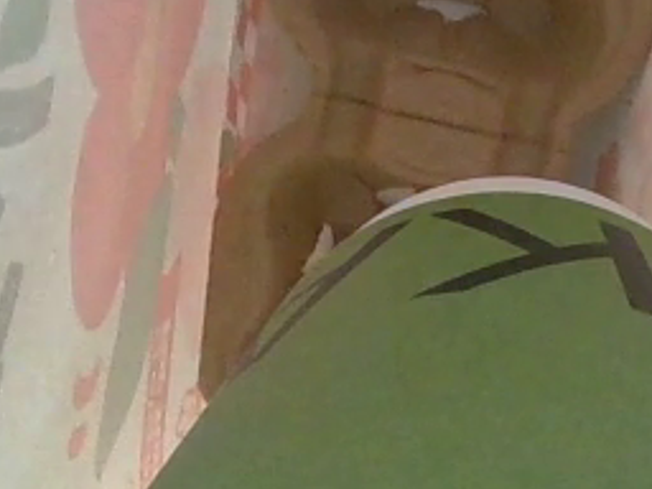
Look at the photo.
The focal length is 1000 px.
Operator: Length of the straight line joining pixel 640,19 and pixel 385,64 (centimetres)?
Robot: 6.8 centimetres
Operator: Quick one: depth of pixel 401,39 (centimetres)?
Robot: 27.3 centimetres
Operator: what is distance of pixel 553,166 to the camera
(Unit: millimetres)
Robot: 270 millimetres
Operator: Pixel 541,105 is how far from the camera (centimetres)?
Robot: 26.6 centimetres
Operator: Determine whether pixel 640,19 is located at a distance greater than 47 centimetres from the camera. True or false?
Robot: False
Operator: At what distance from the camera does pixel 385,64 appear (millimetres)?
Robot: 269 millimetres
